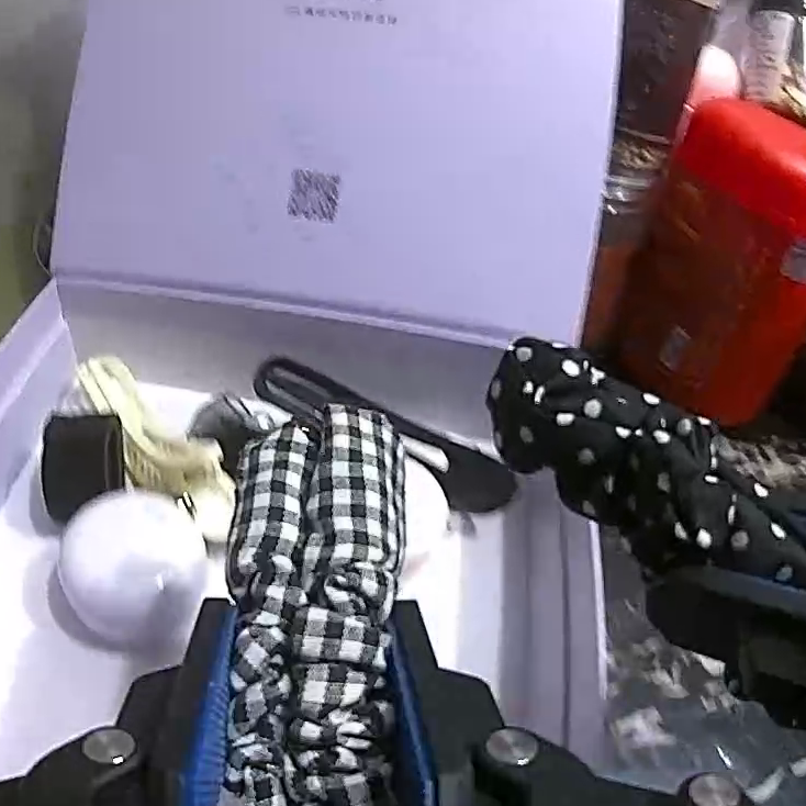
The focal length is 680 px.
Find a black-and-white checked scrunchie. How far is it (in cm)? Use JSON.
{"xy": [317, 538], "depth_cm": 12.0}
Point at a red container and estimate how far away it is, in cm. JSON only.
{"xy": [757, 216], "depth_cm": 23.6}
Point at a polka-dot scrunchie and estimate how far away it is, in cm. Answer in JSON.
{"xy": [635, 463], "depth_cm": 10.4}
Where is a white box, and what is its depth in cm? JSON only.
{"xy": [463, 116], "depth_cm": 23.8}
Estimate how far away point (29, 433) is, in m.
0.27
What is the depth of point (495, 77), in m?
0.23
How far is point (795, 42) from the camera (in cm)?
24.9
